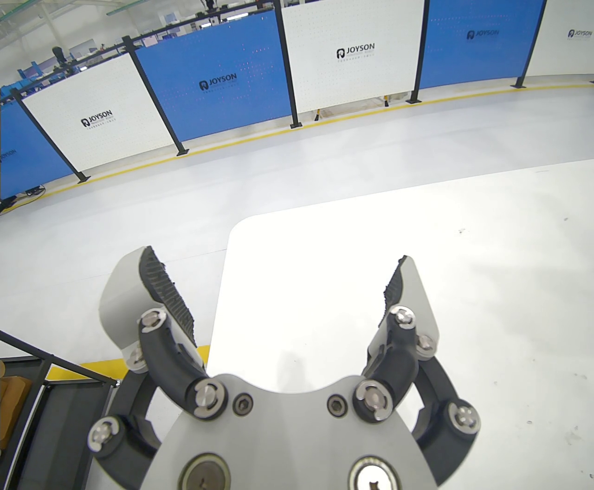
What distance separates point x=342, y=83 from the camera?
The depth is 236.1 centimeters.
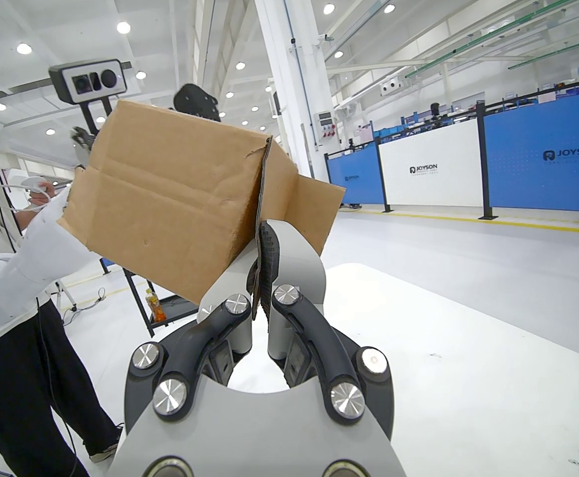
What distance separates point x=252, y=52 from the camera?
The depth is 455.5 centimeters.
